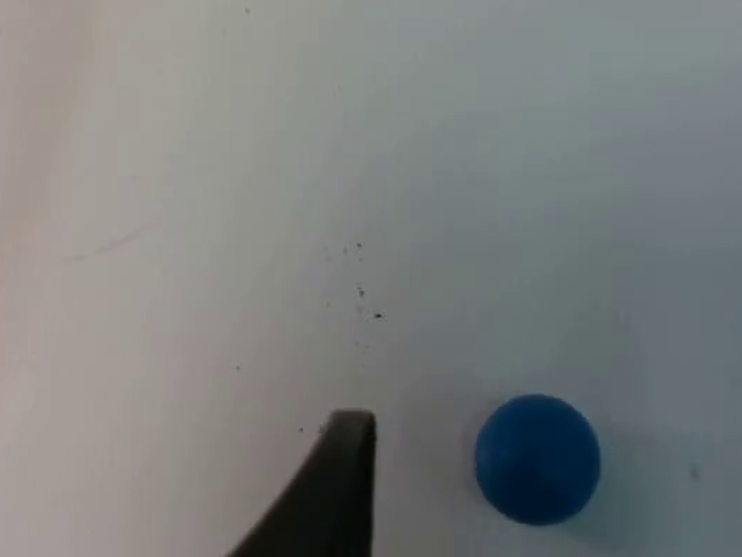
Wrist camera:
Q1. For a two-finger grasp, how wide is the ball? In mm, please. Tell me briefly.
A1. Close to 42 mm.

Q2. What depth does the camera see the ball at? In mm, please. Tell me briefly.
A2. Somewhere near 285 mm.

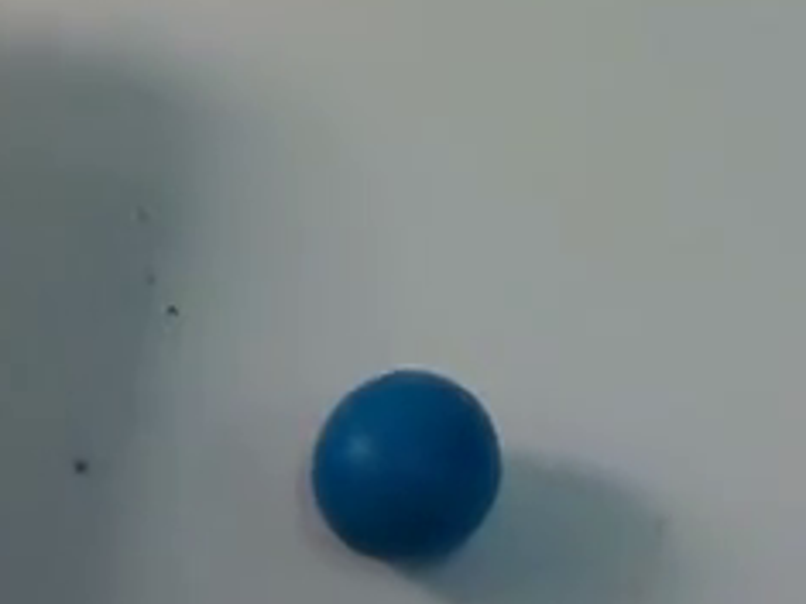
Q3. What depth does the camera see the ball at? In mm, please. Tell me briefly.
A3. Somewhere near 460 mm.

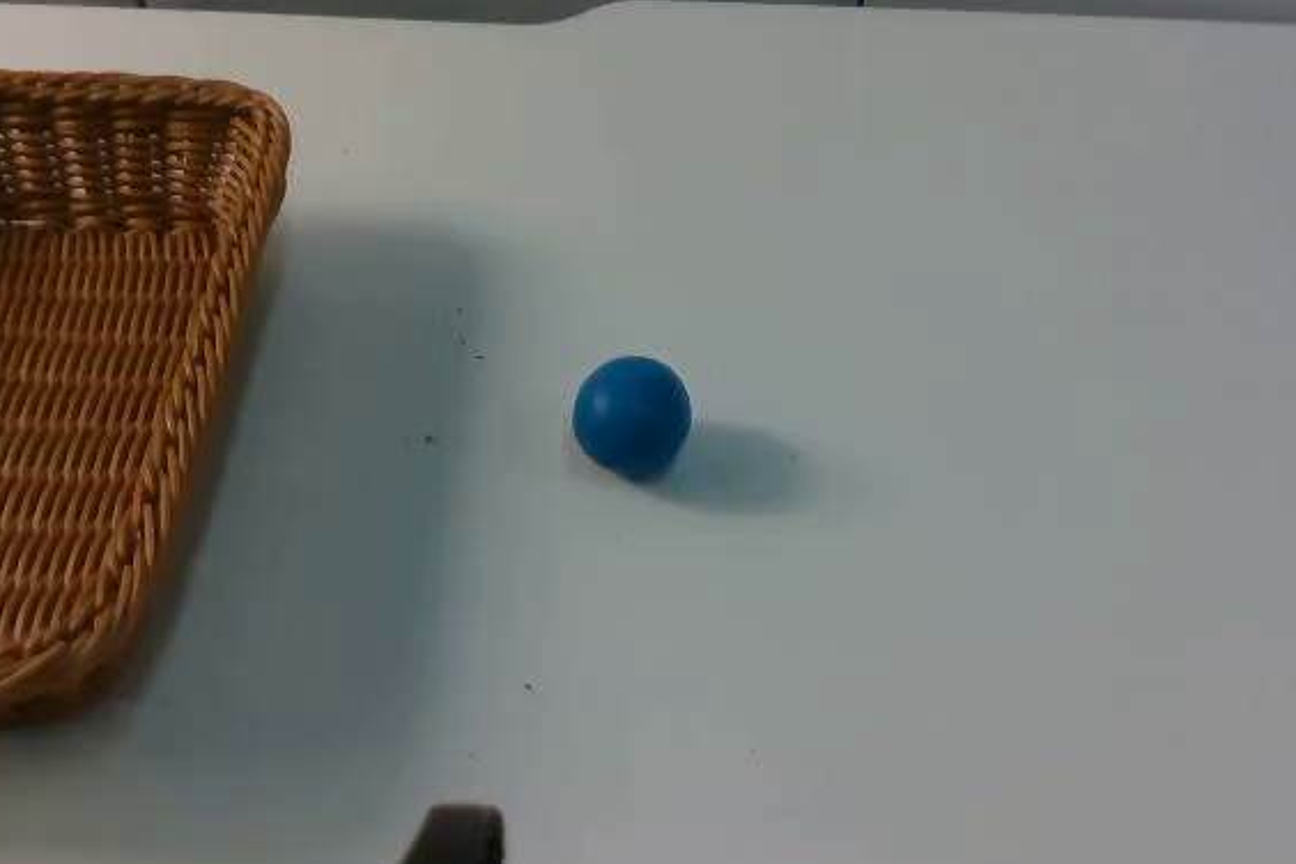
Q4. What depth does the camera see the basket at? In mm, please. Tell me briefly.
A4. Somewhere near 545 mm.

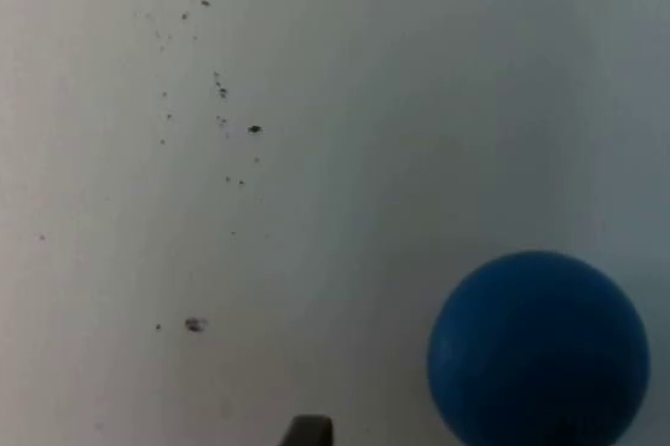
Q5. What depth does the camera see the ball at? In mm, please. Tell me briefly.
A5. Somewhere near 136 mm.

